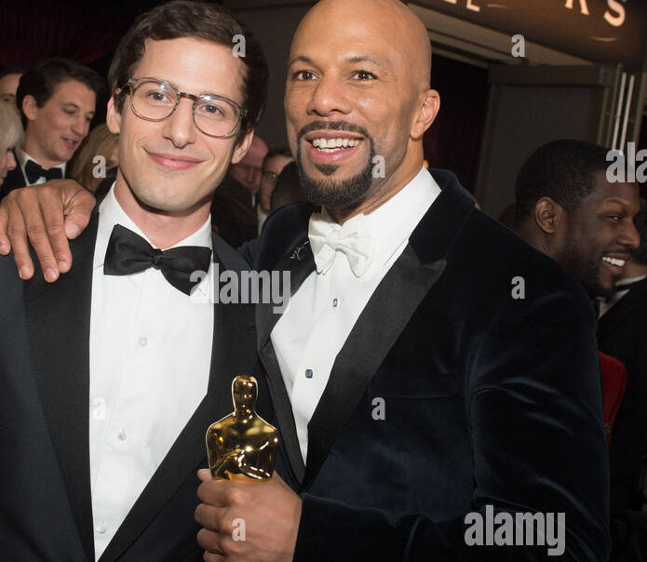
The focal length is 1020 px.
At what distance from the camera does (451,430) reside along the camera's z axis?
4.63 ft

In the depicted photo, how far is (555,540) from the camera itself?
1.28 m

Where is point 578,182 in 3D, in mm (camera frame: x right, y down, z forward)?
(662, -254, 2748)

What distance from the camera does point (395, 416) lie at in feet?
4.66

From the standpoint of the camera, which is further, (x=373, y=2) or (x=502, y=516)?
(x=373, y=2)

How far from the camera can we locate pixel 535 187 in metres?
2.82

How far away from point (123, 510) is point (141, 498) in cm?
7

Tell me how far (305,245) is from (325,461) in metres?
0.44

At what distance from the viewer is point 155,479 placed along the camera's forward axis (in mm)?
1479

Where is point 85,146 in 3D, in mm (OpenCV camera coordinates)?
(-739, -417, 3141)

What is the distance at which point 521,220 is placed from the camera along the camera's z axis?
2.85 meters

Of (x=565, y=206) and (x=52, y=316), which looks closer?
(x=52, y=316)

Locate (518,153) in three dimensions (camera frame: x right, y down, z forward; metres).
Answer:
(1.33, -0.87, 7.20)

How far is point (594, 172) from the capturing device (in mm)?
2738

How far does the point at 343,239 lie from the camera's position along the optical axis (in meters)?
1.57

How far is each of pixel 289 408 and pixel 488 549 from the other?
1.30 ft

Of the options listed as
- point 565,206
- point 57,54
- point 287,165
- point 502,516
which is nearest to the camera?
point 502,516

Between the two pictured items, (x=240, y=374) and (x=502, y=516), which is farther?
(x=240, y=374)

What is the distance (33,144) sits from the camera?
4087mm

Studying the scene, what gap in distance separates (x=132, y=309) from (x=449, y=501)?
58cm

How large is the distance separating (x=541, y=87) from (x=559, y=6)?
0.54 metres

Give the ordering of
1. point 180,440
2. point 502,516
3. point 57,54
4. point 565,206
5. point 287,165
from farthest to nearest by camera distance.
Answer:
1. point 57,54
2. point 287,165
3. point 565,206
4. point 180,440
5. point 502,516

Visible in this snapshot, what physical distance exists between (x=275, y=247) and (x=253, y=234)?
1.19m
